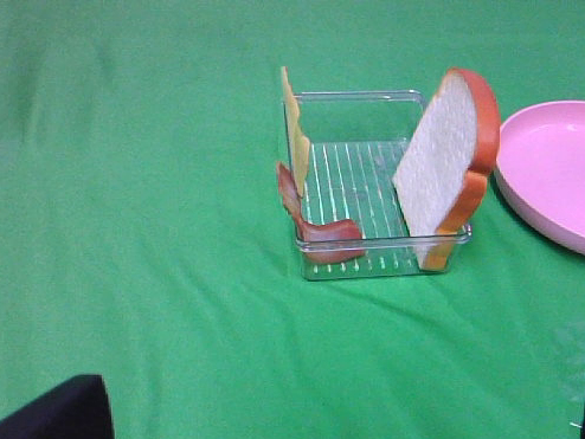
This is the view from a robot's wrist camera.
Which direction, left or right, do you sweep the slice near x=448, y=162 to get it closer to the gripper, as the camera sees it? Left.
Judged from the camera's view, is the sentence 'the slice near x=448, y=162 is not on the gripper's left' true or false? True.
